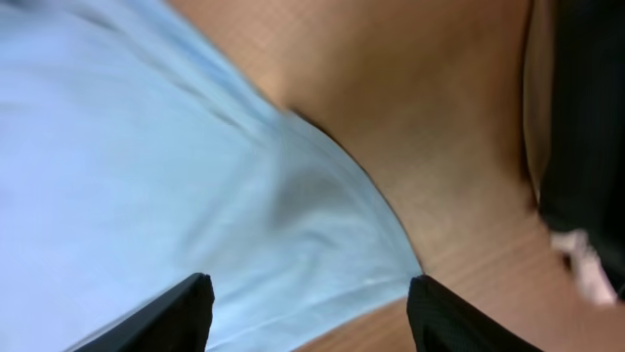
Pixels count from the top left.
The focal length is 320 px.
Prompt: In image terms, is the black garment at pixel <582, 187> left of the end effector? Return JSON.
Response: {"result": false}

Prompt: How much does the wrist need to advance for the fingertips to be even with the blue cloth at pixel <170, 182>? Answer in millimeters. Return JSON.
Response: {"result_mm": 115}

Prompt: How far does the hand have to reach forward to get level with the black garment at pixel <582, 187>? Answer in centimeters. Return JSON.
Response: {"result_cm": 5.2}

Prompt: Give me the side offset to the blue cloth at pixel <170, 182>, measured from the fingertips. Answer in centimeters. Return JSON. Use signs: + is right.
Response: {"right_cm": -9.3}

